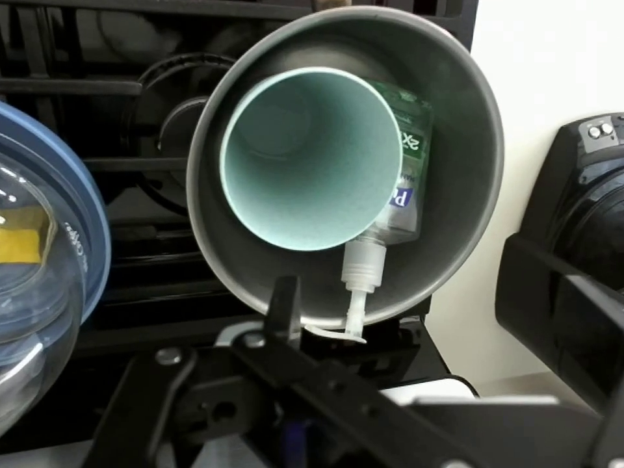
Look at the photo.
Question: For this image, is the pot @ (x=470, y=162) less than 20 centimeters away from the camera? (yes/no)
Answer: no

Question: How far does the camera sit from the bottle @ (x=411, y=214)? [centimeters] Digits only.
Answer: 32.2

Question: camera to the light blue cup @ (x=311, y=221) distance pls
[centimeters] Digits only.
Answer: 27.1

